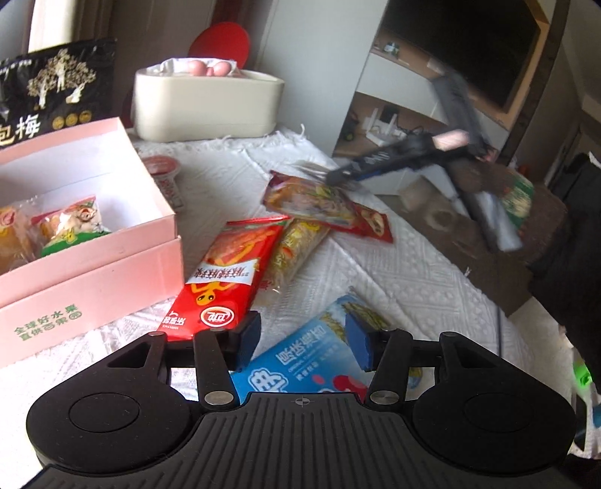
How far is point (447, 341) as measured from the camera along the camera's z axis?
0.085 metres

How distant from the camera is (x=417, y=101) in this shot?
1.220 meters

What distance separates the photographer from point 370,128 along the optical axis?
5.193ft

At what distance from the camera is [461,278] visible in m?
0.292

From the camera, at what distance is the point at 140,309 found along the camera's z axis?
6.36 inches

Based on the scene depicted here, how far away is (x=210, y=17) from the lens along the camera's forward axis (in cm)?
57.1

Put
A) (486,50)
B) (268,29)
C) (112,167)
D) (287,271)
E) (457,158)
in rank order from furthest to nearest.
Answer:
(486,50)
(268,29)
(112,167)
(457,158)
(287,271)

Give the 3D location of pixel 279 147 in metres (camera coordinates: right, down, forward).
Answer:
(-0.034, -0.157, 0.416)

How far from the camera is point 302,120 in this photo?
1.056m

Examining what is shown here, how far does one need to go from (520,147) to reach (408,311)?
9.253 feet

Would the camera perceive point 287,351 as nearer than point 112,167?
Yes

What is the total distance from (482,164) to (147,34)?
789 mm

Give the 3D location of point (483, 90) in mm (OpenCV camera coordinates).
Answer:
(1299, -1127, 1448)

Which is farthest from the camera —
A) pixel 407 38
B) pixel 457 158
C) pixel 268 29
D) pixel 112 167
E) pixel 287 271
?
pixel 407 38

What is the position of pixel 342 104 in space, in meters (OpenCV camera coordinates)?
(0.175, -0.604, 1.065)

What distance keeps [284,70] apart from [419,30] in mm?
812

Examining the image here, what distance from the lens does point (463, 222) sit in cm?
24.9

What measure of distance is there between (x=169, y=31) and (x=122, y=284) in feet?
2.423

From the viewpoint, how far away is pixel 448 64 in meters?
1.225

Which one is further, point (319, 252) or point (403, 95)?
point (403, 95)

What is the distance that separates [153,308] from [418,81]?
4.752 ft

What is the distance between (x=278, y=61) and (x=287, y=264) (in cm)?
93.0

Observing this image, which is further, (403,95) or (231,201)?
(403,95)
